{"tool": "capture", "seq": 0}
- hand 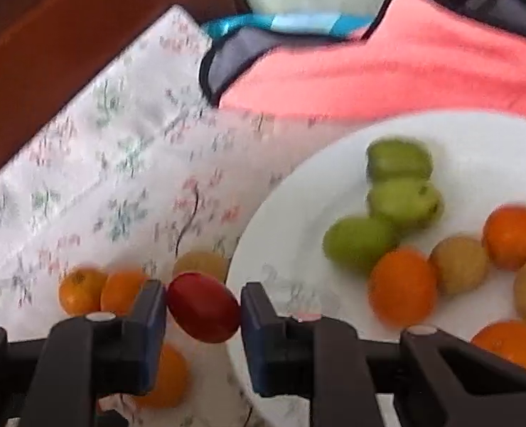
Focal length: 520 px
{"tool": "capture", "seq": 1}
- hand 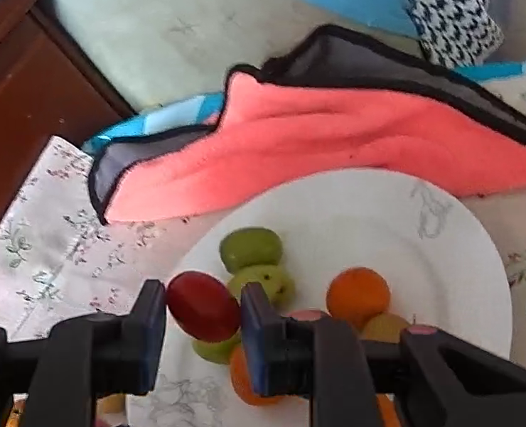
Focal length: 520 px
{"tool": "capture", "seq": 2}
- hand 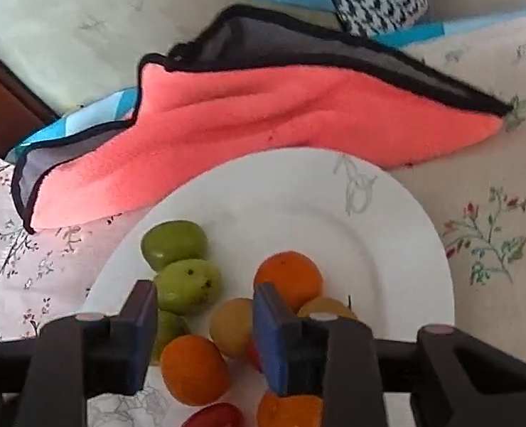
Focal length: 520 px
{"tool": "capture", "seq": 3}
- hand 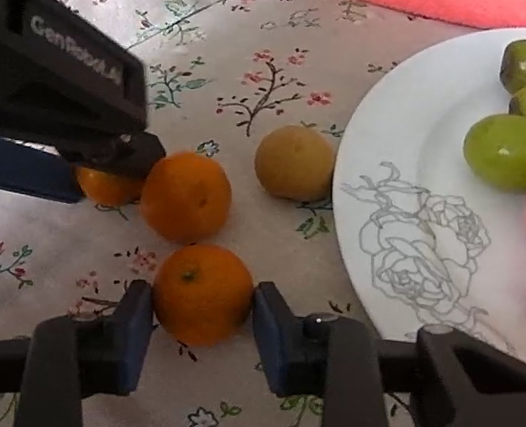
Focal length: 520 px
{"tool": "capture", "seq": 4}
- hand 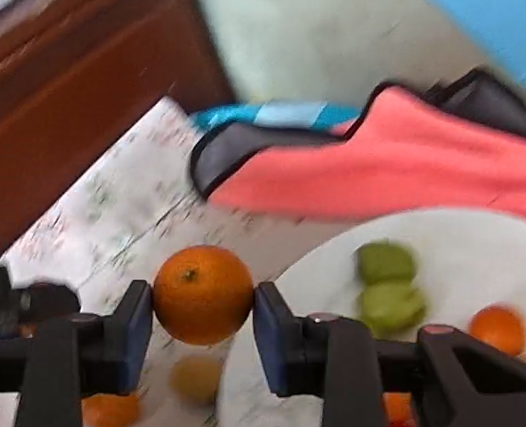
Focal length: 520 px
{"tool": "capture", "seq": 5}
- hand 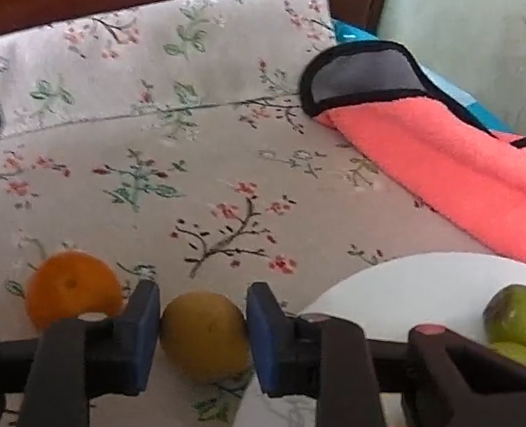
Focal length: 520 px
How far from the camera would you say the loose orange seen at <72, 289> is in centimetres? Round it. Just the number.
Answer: 16
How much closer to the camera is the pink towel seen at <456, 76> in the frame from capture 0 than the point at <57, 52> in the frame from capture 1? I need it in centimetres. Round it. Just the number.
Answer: 17
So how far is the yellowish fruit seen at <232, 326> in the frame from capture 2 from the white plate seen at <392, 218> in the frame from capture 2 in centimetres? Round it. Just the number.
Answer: 8
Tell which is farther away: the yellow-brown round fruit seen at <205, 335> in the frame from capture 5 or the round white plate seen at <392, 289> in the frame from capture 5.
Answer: round white plate
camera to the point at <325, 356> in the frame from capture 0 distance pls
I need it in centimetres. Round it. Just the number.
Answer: 9
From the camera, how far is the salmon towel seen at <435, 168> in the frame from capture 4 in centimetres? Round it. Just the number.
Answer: 32
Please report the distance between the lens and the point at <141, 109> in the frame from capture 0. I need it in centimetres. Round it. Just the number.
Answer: 40
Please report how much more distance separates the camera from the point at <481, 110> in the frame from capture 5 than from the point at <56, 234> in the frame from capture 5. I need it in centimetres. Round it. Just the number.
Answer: 15
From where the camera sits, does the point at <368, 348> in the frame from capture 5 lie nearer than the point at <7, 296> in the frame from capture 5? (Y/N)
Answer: Y
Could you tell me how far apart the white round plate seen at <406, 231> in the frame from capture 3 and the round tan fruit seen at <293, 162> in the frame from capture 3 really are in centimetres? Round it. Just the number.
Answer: 5
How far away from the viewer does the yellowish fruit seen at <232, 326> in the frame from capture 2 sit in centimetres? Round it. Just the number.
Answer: 22
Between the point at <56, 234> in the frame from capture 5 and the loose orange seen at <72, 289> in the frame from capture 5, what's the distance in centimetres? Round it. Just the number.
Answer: 5
